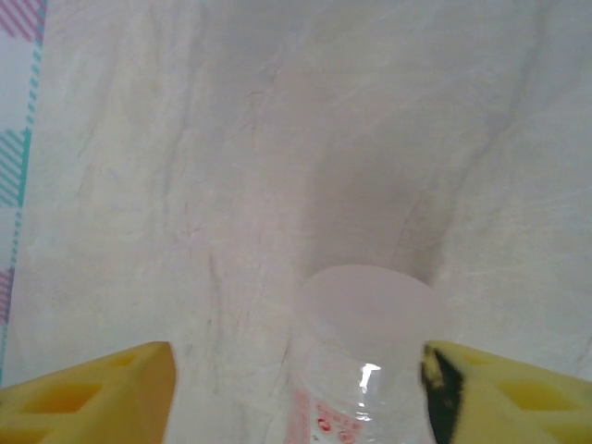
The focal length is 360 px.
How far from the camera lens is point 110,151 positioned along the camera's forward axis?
10.69 inches

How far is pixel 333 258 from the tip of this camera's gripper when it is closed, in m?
0.09

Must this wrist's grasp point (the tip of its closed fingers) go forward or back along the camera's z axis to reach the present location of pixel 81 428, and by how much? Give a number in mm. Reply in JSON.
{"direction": "back", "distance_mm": 37}

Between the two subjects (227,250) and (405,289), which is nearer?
(405,289)

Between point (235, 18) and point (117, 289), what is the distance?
21.8 centimetres

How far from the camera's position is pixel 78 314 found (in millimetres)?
330

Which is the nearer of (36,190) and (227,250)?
(227,250)

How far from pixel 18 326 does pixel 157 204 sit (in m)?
0.30

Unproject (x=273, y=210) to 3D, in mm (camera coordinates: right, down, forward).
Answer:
(-10, -7, 197)

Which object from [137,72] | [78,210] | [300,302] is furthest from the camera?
[78,210]

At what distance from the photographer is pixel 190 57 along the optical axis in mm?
217

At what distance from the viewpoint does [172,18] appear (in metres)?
0.22

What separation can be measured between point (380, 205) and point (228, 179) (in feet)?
0.30

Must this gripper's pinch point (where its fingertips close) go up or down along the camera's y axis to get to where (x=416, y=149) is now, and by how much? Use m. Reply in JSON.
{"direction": "up", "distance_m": 0.066}

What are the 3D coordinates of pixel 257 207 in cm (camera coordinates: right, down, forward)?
(-1.9, -0.9, 20.3)

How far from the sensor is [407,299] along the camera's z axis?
0.15m

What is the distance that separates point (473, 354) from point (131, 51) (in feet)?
0.87

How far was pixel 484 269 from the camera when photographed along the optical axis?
0.14m

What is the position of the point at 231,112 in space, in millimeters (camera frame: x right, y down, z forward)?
(-34, -63, 205)

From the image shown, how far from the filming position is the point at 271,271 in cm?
20.3

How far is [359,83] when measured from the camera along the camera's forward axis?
0.16m

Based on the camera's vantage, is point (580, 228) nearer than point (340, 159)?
Yes

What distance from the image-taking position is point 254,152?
0.20 metres

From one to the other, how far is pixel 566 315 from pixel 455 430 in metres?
0.09

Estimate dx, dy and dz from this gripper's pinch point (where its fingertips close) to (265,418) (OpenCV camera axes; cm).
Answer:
(-1.7, 8.3, 12.6)

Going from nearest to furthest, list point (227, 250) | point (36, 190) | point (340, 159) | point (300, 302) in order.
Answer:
point (340, 159) < point (300, 302) < point (227, 250) < point (36, 190)

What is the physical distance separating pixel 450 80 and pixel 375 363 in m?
0.12
